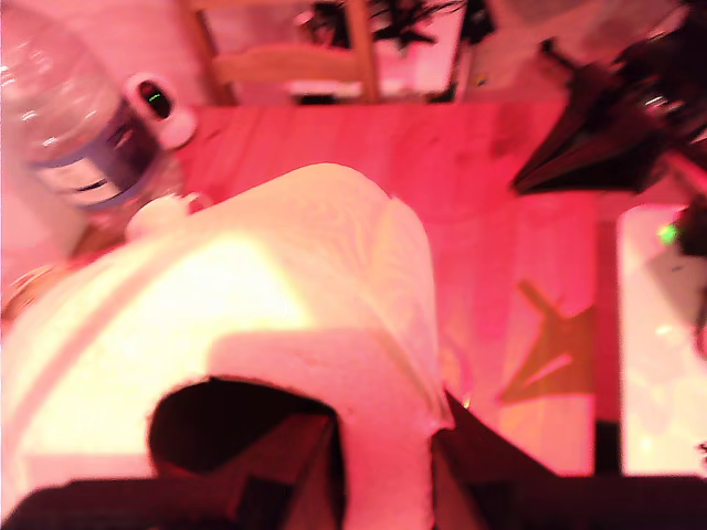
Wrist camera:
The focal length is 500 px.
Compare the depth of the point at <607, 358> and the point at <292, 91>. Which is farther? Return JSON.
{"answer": "point at <292, 91>"}
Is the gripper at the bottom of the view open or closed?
The gripper is closed around the wall of the white roll, with one finger inside its hollow core and one outside.
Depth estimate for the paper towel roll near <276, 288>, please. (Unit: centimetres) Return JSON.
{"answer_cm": 9.2}
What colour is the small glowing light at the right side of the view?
Bright green
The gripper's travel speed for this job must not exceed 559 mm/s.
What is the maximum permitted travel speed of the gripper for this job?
559 mm/s
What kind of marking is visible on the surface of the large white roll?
Faint, wavy embossed lines
